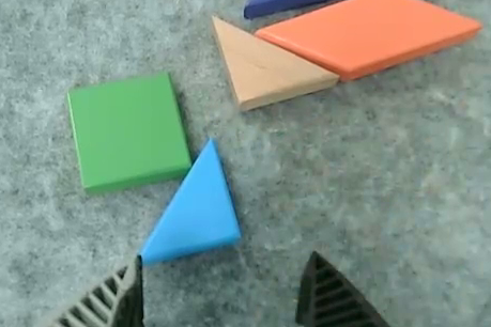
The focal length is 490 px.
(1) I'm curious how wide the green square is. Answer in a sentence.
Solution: I'd put it at 0.031 m.
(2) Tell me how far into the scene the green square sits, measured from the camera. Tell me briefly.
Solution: Maybe 0.140 m.
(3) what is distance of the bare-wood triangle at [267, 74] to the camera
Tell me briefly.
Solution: About 0.148 m from the camera.
